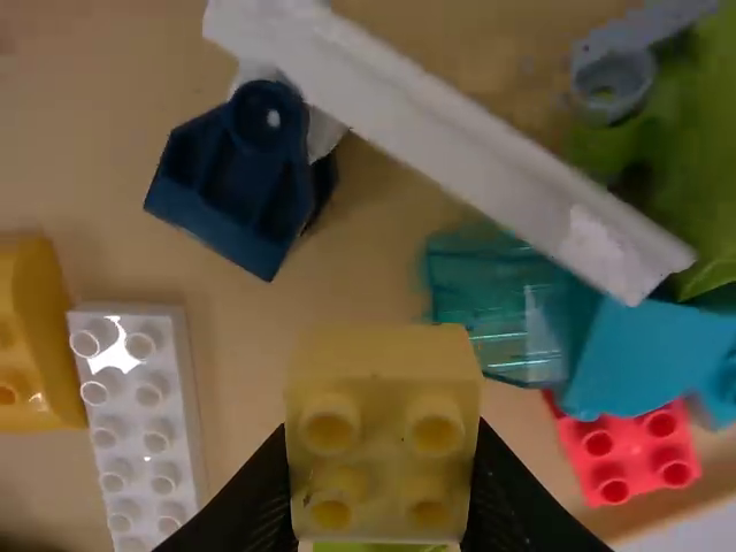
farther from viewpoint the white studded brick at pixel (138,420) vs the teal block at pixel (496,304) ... The white studded brick
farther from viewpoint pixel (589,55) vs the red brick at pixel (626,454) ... The red brick at pixel (626,454)
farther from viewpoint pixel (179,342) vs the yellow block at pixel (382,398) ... Pixel (179,342)
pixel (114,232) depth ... 13.4 cm
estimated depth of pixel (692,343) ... 9.9 cm
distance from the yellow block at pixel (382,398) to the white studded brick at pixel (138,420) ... 10.1 cm
